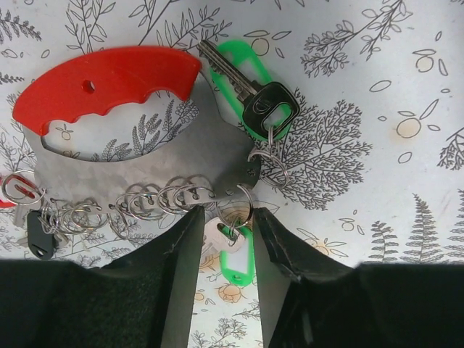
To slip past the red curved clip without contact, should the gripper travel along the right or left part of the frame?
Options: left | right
right
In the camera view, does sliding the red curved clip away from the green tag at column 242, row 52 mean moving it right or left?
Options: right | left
left
